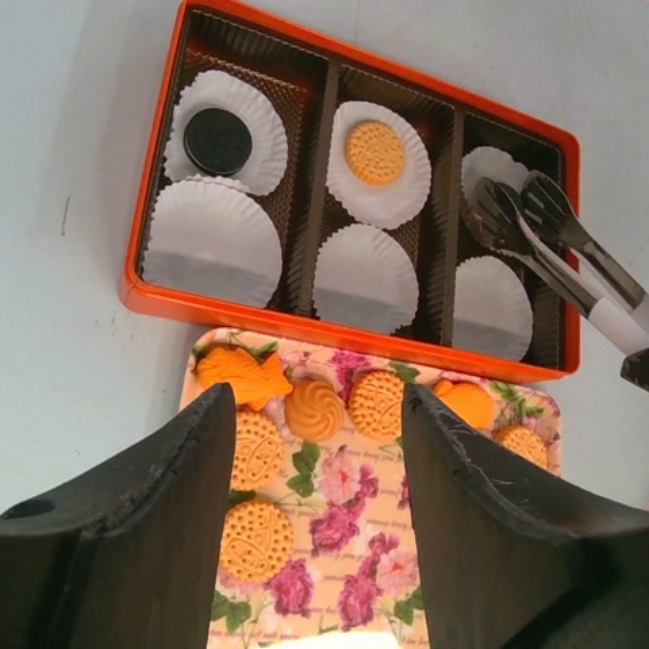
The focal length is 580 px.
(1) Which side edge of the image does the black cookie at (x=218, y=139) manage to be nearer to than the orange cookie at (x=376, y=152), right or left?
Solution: left
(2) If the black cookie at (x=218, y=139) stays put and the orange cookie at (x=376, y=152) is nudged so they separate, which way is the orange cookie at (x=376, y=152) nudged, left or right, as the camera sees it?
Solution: right
